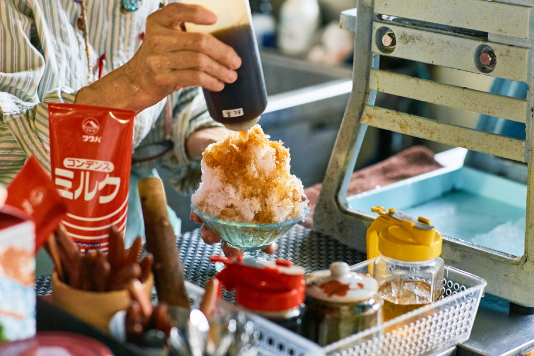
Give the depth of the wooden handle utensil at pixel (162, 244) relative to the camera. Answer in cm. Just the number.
110.9
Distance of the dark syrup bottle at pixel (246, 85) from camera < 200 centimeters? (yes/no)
Yes
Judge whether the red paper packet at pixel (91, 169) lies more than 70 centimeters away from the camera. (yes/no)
Yes
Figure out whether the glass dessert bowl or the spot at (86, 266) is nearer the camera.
spot at (86, 266)
